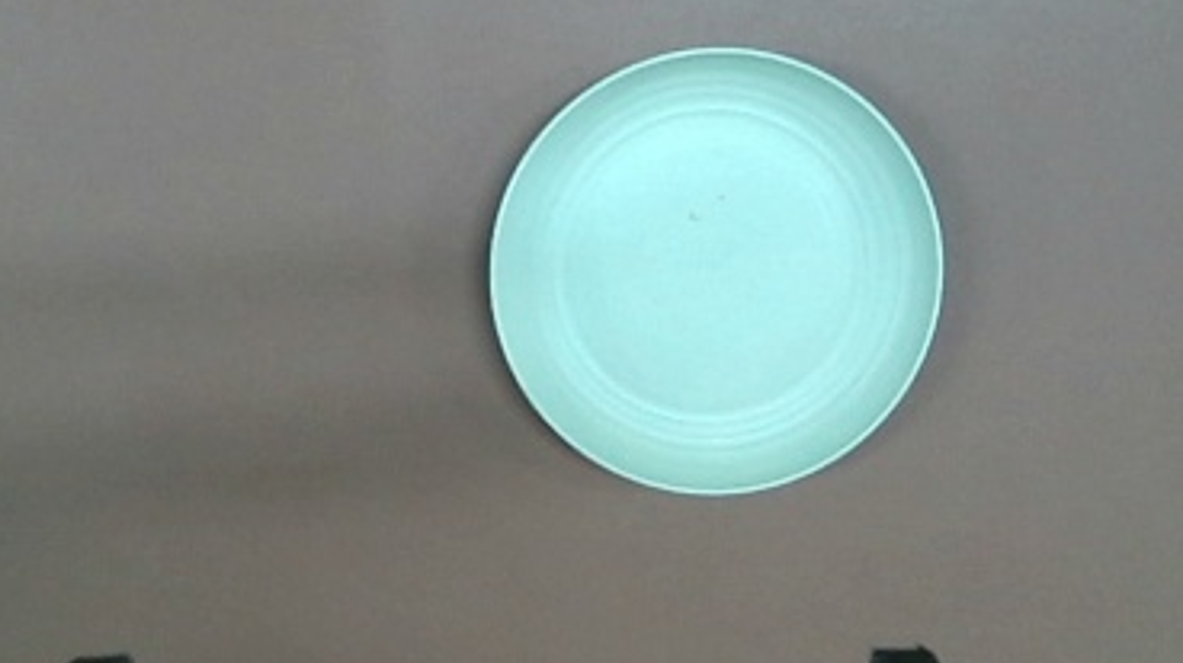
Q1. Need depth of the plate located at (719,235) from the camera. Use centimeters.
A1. 62.7 cm

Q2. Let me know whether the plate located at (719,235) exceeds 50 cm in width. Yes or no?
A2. no

